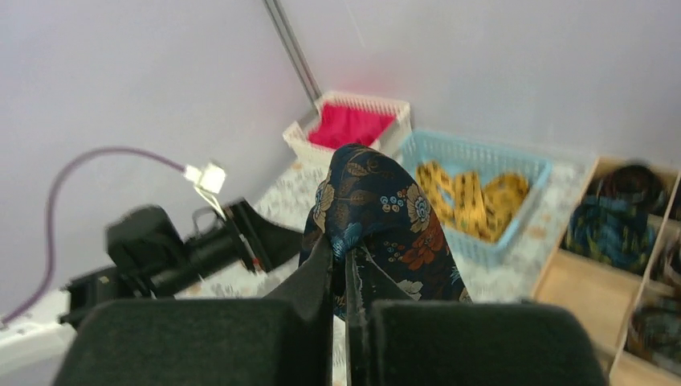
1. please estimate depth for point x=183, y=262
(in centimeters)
41.8 centimeters
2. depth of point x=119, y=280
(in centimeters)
40.0 centimeters
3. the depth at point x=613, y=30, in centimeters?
51.0 centimeters
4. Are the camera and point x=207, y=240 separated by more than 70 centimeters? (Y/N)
N
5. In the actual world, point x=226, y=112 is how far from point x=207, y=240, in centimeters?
50.6 centimeters
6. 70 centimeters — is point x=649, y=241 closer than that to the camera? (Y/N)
Y
